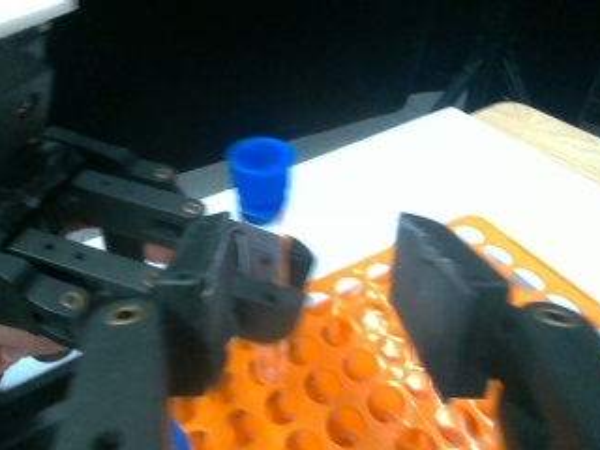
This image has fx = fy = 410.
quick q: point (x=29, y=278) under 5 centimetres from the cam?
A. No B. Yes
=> A
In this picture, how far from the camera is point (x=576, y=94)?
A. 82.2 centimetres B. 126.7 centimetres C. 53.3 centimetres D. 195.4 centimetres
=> B
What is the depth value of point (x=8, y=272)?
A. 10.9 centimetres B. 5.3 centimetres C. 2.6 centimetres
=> A
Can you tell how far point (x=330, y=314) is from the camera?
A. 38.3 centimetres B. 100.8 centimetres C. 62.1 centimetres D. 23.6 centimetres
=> D
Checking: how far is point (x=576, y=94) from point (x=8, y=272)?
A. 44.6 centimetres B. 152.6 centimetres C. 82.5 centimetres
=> B
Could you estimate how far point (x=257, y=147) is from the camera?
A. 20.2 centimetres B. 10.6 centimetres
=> B
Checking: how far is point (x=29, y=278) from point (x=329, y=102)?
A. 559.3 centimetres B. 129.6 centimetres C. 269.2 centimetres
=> B
